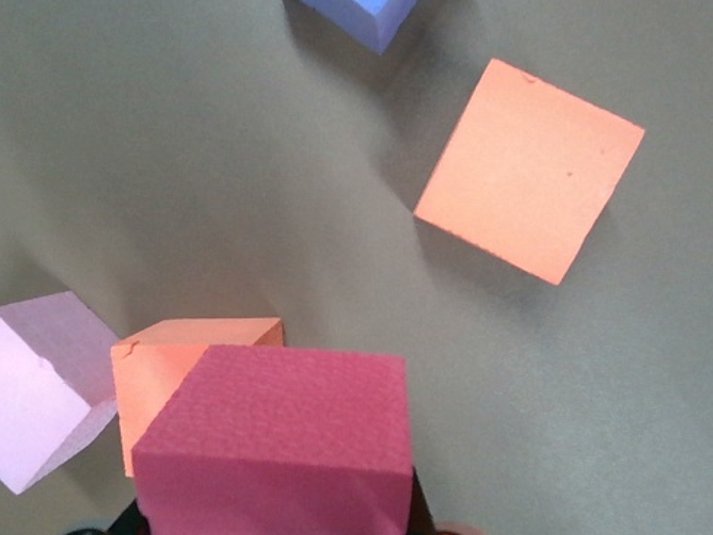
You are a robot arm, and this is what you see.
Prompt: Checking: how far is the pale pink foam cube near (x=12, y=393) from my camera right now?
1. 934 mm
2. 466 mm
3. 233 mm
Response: 3

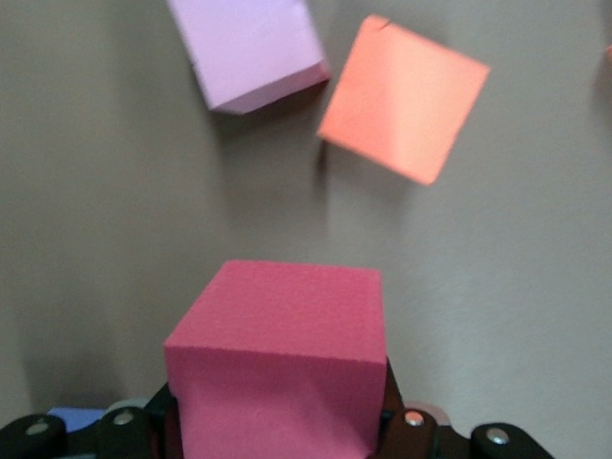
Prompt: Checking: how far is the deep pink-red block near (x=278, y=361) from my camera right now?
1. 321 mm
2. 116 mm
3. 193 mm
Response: 2

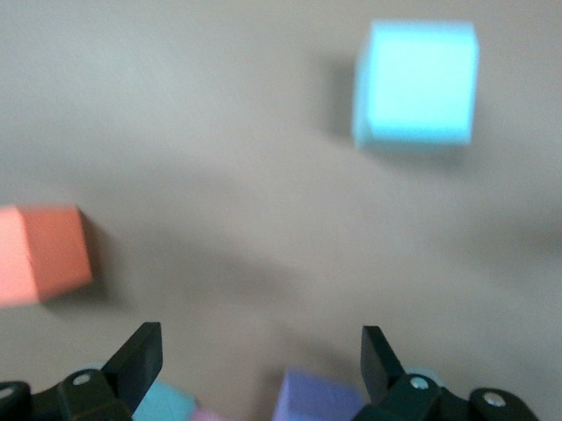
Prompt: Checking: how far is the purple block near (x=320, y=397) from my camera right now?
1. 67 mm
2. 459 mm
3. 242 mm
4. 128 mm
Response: 3

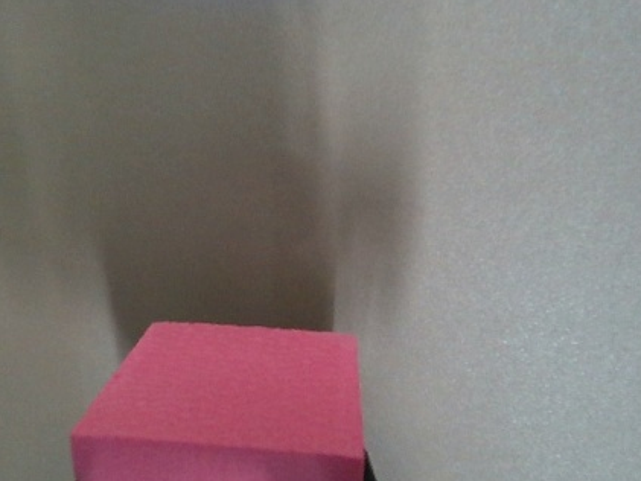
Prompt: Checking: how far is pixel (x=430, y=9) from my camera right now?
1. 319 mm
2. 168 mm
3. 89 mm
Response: 2

